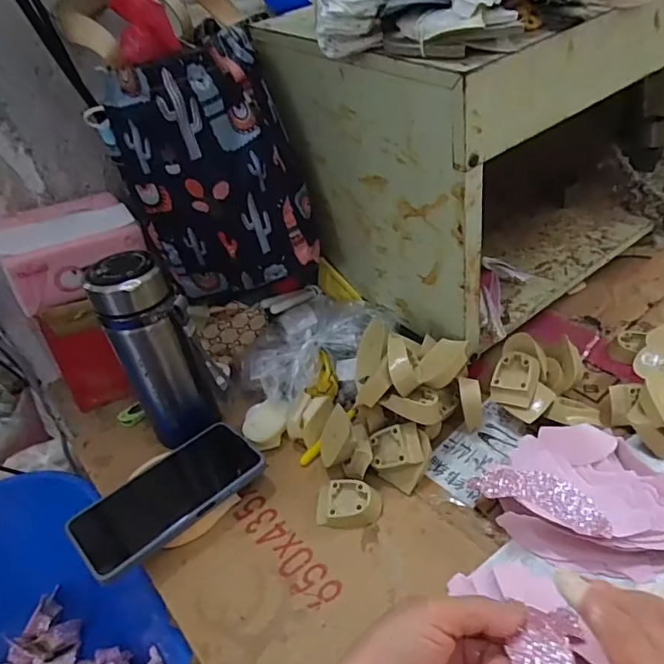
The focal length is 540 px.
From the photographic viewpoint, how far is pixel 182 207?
0.521m

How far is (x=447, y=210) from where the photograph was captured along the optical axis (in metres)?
0.448

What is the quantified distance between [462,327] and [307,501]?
221 millimetres

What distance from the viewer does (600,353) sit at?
1.859ft

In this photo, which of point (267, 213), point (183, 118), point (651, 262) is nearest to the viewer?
point (183, 118)

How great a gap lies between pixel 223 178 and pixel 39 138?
0.213 meters

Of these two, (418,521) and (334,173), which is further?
(334,173)

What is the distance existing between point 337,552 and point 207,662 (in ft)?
0.413

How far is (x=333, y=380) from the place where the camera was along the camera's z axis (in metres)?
0.567

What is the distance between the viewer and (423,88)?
40.4cm

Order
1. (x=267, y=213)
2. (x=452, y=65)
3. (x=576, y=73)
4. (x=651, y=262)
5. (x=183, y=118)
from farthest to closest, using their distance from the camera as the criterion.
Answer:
1. (x=651, y=262)
2. (x=267, y=213)
3. (x=183, y=118)
4. (x=576, y=73)
5. (x=452, y=65)

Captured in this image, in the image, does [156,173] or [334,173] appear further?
[334,173]

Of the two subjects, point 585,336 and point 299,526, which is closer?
point 299,526

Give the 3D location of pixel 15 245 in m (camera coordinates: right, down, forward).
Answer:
(-0.290, -0.078, 0.522)

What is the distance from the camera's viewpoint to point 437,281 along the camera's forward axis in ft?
1.683

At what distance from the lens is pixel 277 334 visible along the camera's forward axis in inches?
24.44

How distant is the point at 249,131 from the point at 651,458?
0.477m

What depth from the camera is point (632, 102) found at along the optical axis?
0.775 metres

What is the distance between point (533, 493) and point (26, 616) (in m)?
0.631

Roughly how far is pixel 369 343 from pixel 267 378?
112 millimetres

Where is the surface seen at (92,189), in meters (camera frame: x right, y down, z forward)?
(-0.265, -0.158, 0.631)

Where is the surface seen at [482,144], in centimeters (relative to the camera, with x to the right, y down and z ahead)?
(11.5, -14.1, 40.9)

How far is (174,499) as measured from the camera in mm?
570
